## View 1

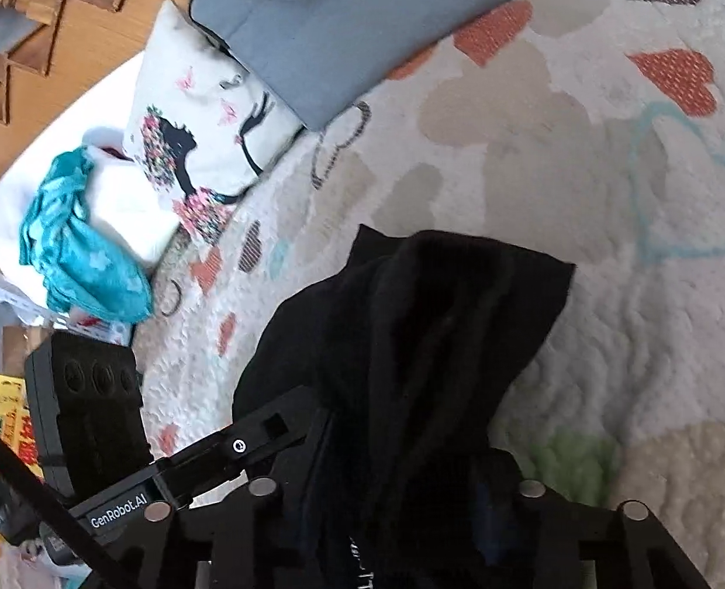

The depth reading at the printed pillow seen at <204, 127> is 45.8 cm.
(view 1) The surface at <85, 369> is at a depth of 15.3 cm.
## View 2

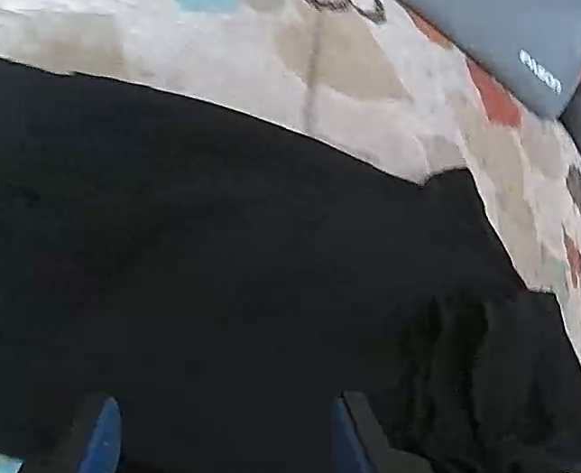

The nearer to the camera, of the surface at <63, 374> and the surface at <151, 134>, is the surface at <63, 374>.
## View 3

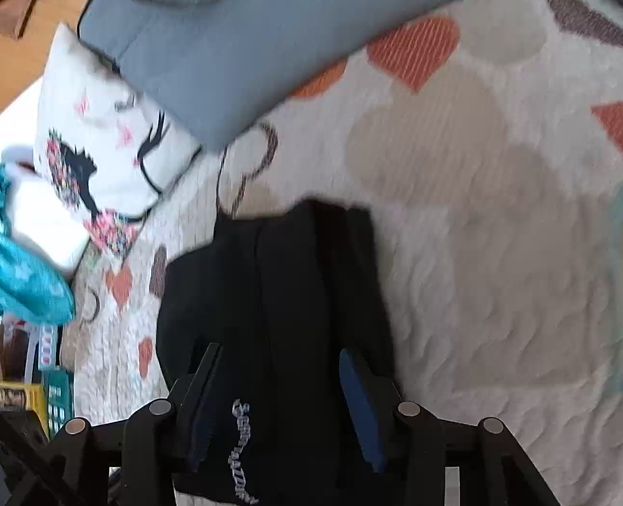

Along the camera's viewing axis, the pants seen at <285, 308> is 14.2 cm out.
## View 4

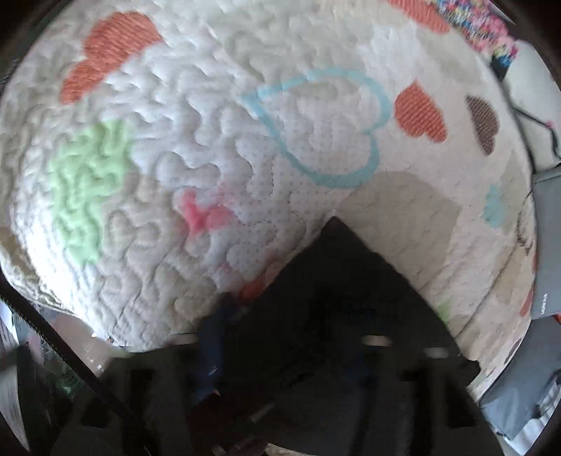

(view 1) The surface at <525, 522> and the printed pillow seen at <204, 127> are 56.7 cm apart.
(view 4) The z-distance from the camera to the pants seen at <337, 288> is 10.0 cm.
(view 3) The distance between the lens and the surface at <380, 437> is 6.7 cm.
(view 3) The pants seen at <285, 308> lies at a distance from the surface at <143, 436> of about 9.4 cm.
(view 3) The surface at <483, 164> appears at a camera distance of 13.9 cm.
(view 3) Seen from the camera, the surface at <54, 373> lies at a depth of 47.9 cm.
